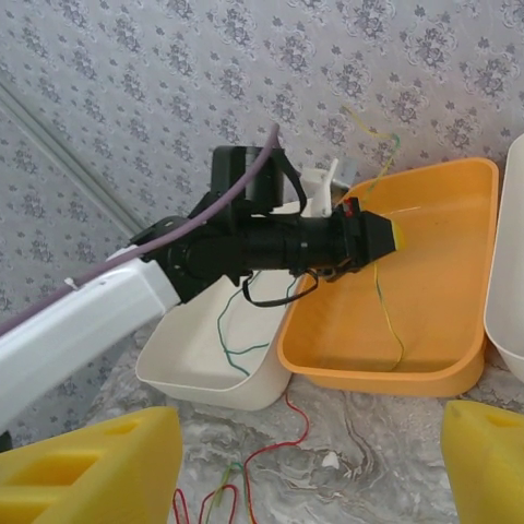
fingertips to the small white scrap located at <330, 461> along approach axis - 263 mm
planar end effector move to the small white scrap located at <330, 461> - Right: 27 mm / down: 329 mm
